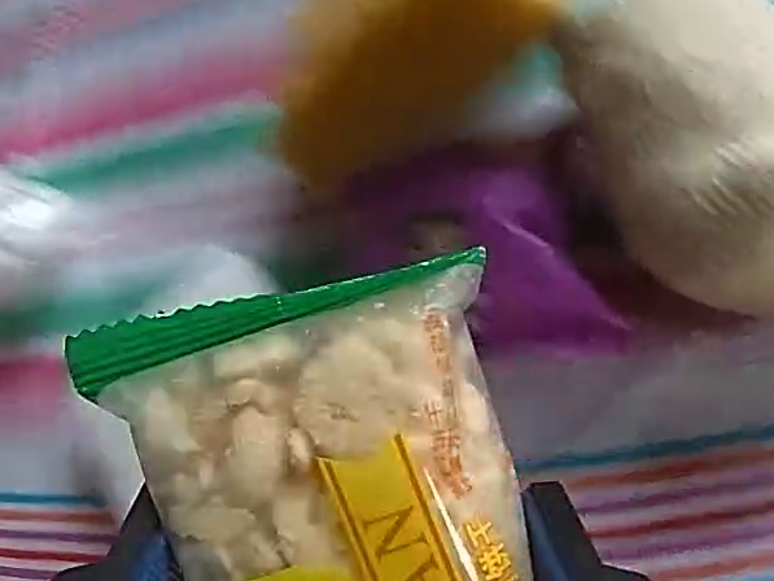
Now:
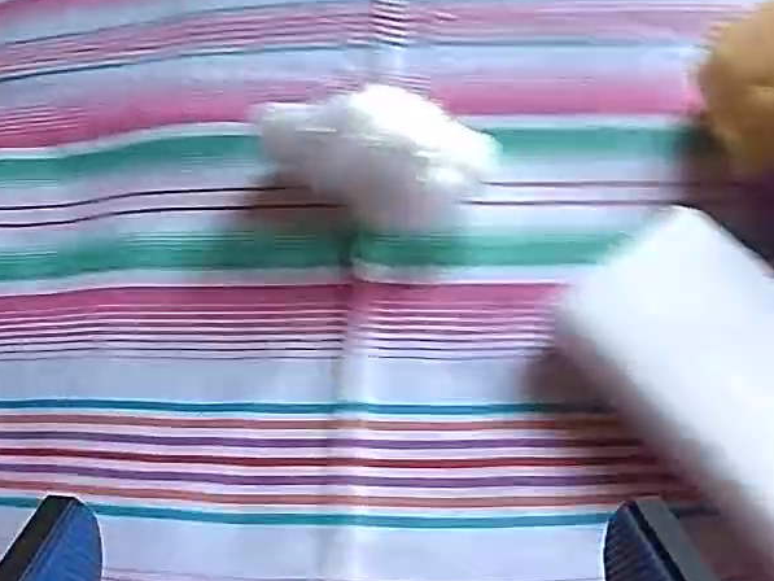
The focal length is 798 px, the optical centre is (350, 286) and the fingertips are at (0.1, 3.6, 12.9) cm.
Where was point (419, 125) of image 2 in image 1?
out of view
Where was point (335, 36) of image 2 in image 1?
[4, 66]
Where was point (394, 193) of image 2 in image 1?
out of view
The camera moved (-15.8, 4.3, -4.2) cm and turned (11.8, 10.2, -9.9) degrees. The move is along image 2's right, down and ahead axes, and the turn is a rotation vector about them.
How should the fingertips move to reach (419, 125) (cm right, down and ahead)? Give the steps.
Same point in image 1: out of view, so can't triangulate
Estimated depth ≈ 22.1 cm
Right of the camera = (x − centre x) × depth / focal length = (419 − 350) × 22.1 / 798 = 1.9 cm
Down from the camera = (y − centre y) × depth / focal length = (125 − 286) × 22.1 / 798 = -4.5 cm
Offset = (right, down, depth) − fingertips = (1.9, -4.5, 22.1) − (0.1, 3.6, 12.9) = (1.8, -8.1, 9.2) cm
Is that point where the fingertips would close? no
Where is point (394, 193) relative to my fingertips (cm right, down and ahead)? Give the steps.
Same point in image 1: out of view, so can't triangulate
Estimated depth ≈ 22.2 cm
Right of the camera = (x − centre x) × depth / focal length = (394 − 350) × 22.2 / 798 = 1.2 cm
Down from the camera = (y − centre y) × depth / focal length = (193 − 286) × 22.2 / 798 = -2.6 cm
Offset = (right, down, depth) − fingertips = (1.2, -2.6, 22.2) − (0.1, 3.6, 12.9) = (1.1, -6.2, 9.3) cm
Is that point where the fingertips would close? no
